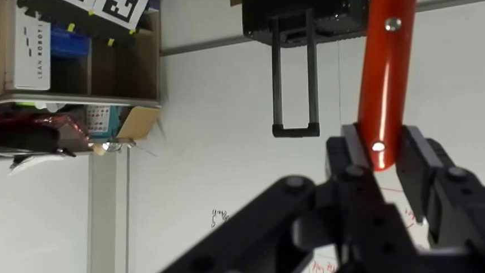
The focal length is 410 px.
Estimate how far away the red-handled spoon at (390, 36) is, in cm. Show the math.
True size ≈ 1.6 cm
Opposite edges: (367, 34), (412, 39)
Size in the image = √((412 - 367)² + (39 - 34)²) = 45 px
Distance from the camera = focal length × true size / size in the image = 410 × 1.6 / 45 = 14.6 cm
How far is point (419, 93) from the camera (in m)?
1.336
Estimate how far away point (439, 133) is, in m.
1.303
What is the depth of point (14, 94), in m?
1.429
